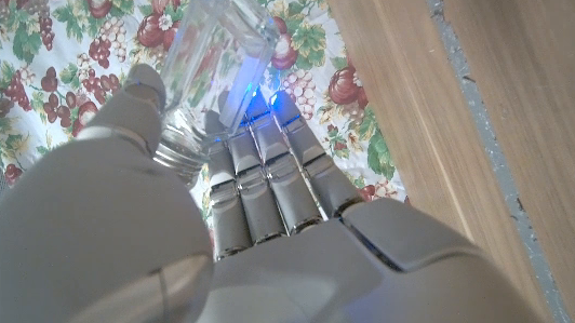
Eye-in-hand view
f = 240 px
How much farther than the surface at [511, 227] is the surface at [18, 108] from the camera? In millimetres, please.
281mm

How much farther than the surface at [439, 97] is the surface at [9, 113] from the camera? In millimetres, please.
249mm

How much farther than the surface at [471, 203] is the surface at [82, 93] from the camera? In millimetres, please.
213mm

